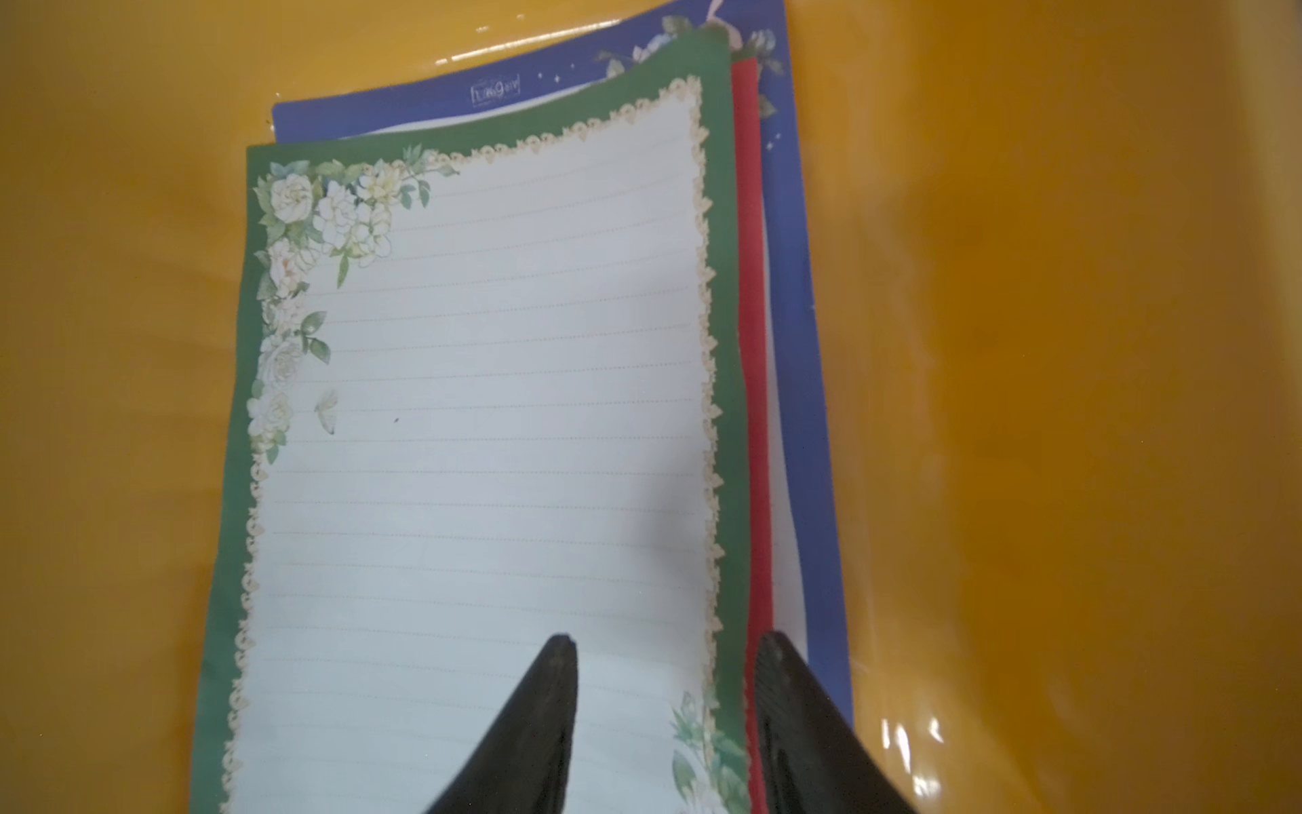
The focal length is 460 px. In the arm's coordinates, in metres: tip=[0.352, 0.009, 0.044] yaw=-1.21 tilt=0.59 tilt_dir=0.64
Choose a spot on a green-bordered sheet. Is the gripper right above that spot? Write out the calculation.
Green-bordered sheet: pixel (479, 423)
Spot straight below the gripper: (673, 622)
Gap right in the image ≈ -0.058 m
Gap up in the image ≈ 0.048 m
Image right, in the arm's axes = (cos(yaw), sin(yaw)) = (cos(-1.21), sin(-1.21)) = (0.353, -0.936)
Image up, in the arm's axes = (-sin(yaw), cos(yaw)) = (0.936, 0.353)
Move = gap right × image right + gap up × image up = -0.058 × (0.353, -0.936) + 0.048 × (0.936, 0.353) = (0.024, 0.071) m
Target = tip + move = (0.352, 0.009) + (0.024, 0.071) = (0.376, 0.080) m
Distance to move = √(0.024² + 0.071²) = 0.075 m
Lined up (within 0.02 m)? 0.075 ≥ 0.02, so no
